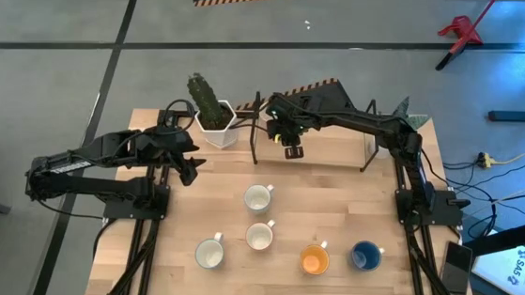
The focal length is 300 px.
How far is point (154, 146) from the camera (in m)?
0.679
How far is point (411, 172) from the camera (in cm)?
82.0
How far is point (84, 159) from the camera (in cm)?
68.1
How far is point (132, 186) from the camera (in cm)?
90.8
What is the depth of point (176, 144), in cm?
76.7
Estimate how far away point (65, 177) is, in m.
0.795
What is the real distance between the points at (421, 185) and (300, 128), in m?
0.390
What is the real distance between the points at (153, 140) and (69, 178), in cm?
32.4
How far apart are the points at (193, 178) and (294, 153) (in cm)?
30.3
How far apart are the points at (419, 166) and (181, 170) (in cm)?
63.6
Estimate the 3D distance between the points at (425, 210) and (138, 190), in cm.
89.0
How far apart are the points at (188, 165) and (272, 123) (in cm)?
26.6
